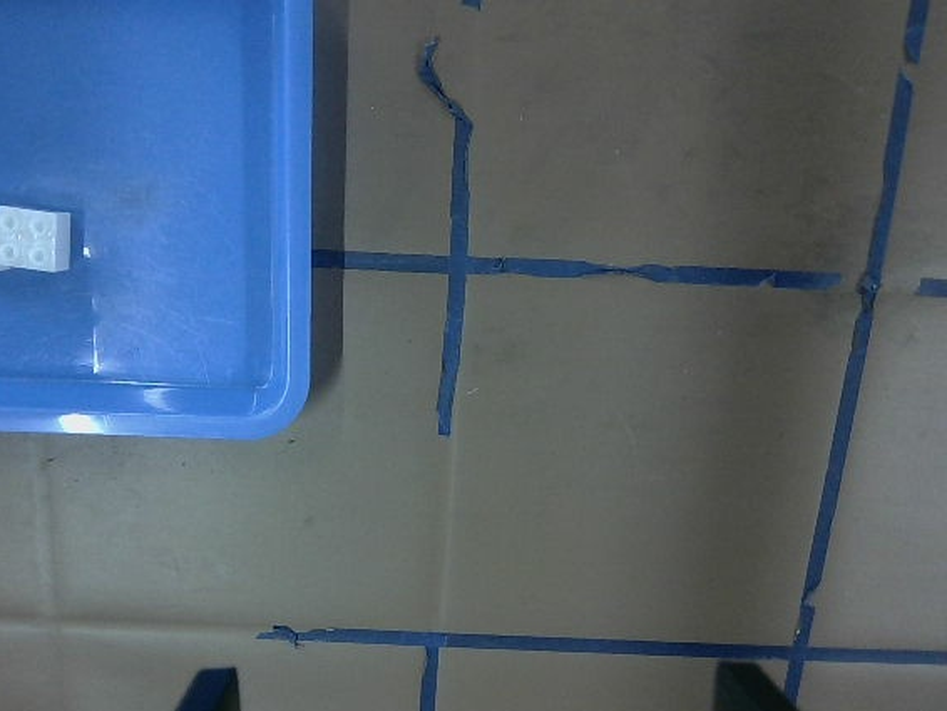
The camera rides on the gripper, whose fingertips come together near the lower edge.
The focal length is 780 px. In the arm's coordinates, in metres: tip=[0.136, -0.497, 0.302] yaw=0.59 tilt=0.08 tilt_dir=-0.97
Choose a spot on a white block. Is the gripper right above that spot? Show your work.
White block: at (30, 238)
Where the gripper would land: (435, 403)
Error right in the picture ≈ -0.217 m
Error up in the picture ≈ 0.100 m
Picture right, in the arm's axes = (cos(yaw), sin(yaw)) = (cos(0.59), sin(0.59)) = (0.831, 0.556)
Picture up, in the arm's axes = (-sin(yaw), cos(yaw)) = (-0.556, 0.831)
Move = error right · picture right + error up · picture up = -0.217 · (0.831, 0.556) + 0.100 · (-0.556, 0.831) = (-0.236, -0.038) m
Target = tip + move = (0.136, -0.497) + (-0.236, -0.038) = (-0.100, -0.535) m
Length of the move = √((-0.236)² + (-0.038)²) = 0.239 m
Lined up (within 0.02 m)? 0.239 ≥ 0.02, so no
